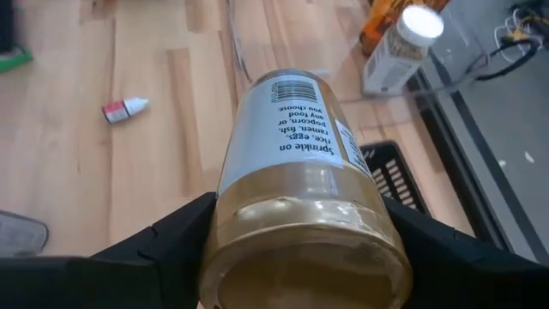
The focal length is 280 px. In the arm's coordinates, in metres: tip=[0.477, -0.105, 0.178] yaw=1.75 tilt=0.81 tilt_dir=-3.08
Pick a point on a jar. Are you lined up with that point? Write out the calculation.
Jar: at (292, 147)
Where the gripper would land if lowered straight down: (299, 203)
Error right in the image ~ -0.009 m
Error up in the image ~ 0.008 m
Image right, in the arm's axes = (cos(yaw), sin(yaw)) = (cos(1.75), sin(1.75)) = (-0.178, 0.984)
Image up, in the arm's axes = (-sin(yaw), cos(yaw)) = (-0.984, -0.178)
Move = error right * image right + error up * image up = -0.009 * (-0.178, 0.984) + 0.008 * (-0.984, -0.178) = (-0.006, -0.010) m
Target = tip + move = (0.477, -0.105) + (-0.006, -0.010) = (0.471, -0.115) m
Distance to move = sqrt((-0.006)**2 + (-0.010)**2) = 0.012 m
Lined up (within 0.02 m)? 0.012 < 0.02, so yes
